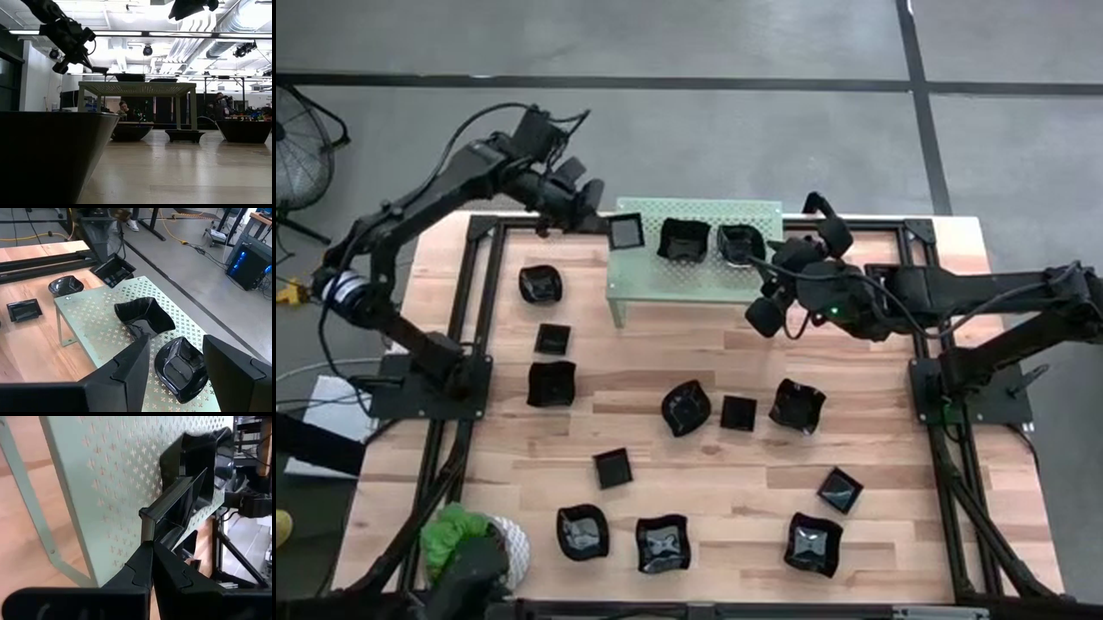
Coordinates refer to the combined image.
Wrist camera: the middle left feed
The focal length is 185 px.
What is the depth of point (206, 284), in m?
2.566
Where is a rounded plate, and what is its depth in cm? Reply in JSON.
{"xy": [179, 365], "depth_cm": 29.8}
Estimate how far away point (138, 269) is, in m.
2.373
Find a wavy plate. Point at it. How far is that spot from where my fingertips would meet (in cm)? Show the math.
Where the fingertips would meet: at (179, 341), depth ≈ 10.9 cm
Wavy plate: at (144, 317), depth ≈ 34.7 cm
Forward = object depth − fingertip depth = 34.7 − 10.9 = 23.8 cm
Right of the fingertips ≈ -4.3 cm
Down from the fingertips ≈ -0.5 cm
Total distance = √(forward² + right² + down²) = √(23.8² + (-4.3)² + (-0.5)²) = 24.2 cm
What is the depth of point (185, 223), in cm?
423.8
